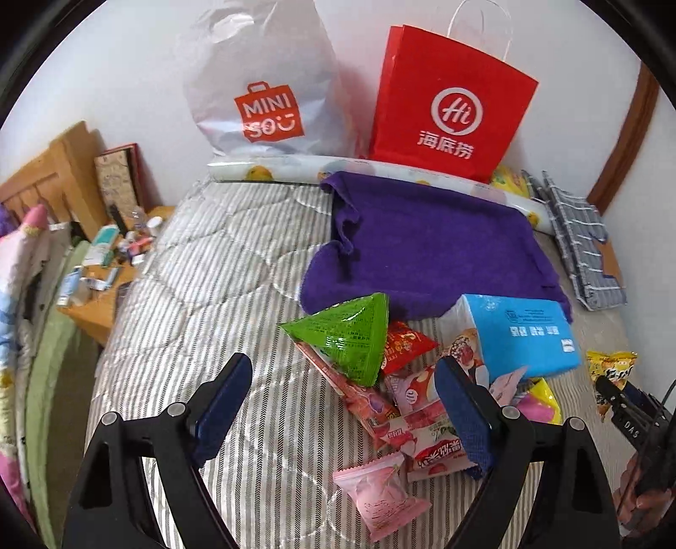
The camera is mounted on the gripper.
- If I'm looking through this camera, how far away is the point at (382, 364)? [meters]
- 0.194 m.
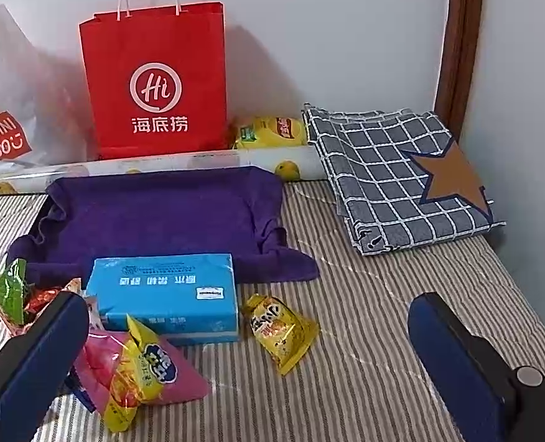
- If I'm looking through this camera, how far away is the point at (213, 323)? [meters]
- 0.361 m.
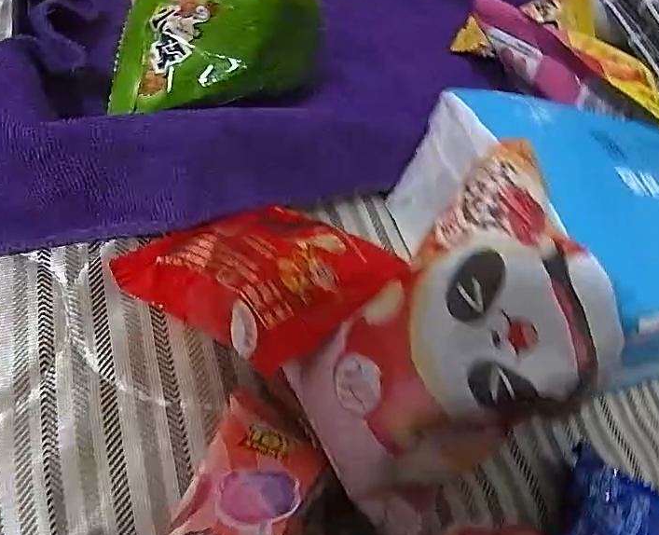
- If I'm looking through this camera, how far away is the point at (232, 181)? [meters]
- 0.163 m.
